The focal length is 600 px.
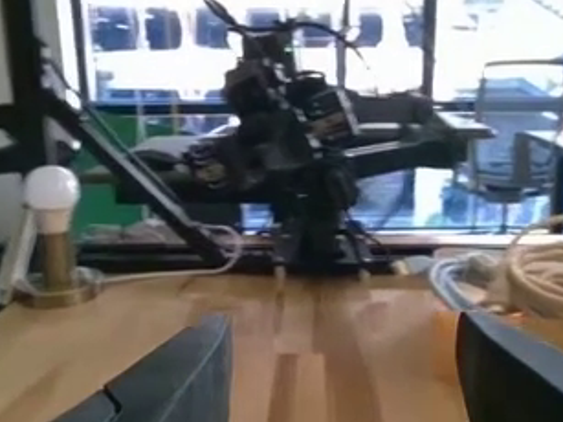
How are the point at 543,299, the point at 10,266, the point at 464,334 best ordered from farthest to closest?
the point at 10,266, the point at 543,299, the point at 464,334

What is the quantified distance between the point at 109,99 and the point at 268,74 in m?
3.14

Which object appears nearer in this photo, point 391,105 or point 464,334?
point 464,334

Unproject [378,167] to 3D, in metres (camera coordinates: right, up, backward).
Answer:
(0.129, 0.056, -0.785)

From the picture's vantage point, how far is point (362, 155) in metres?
0.76

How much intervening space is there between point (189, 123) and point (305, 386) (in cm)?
319.6

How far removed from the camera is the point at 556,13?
3.35 meters

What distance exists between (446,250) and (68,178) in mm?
438

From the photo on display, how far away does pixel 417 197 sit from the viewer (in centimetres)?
332.5

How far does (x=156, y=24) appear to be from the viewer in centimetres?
348.1

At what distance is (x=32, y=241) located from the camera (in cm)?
74.3

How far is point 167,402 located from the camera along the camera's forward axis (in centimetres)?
7.0

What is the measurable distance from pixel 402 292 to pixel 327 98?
24.1 cm

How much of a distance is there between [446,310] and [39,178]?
478 mm

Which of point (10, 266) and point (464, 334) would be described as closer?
point (464, 334)

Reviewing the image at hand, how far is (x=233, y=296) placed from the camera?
69.8 centimetres

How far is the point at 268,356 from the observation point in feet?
1.79

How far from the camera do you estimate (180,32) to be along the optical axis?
11.433 ft

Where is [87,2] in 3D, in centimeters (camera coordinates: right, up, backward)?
(-111.2, 118.9, -346.4)

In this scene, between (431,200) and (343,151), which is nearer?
(343,151)

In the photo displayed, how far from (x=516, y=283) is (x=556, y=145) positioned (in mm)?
2179

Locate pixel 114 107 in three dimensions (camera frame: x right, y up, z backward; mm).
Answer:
(-986, 610, -3565)

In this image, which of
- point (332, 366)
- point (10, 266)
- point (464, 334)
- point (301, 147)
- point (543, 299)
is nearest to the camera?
point (464, 334)
